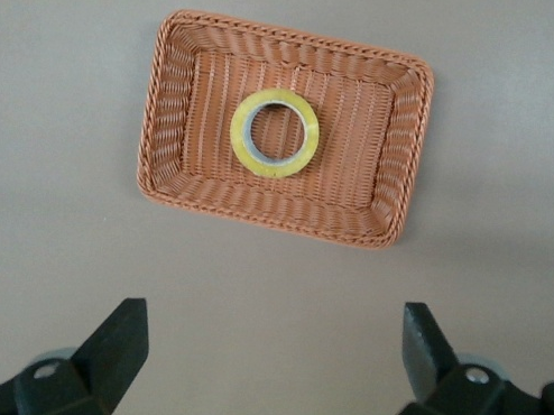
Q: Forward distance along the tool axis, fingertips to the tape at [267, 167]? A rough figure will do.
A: 39 cm in the pointing direction.
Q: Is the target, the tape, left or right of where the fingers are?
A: Going by the photo, left.
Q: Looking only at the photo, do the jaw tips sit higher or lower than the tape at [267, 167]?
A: In the photo, the jaw tips appear lower than the tape at [267, 167].
